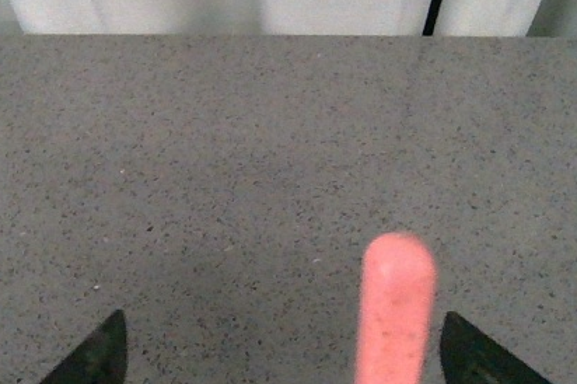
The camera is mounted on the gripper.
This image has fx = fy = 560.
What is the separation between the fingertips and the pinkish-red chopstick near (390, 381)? Approx. 1.6 in
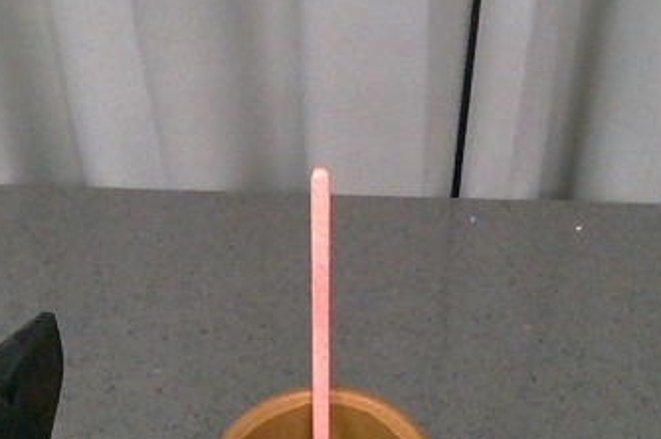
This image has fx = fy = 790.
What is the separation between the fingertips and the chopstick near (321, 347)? Approx. 7.5 in
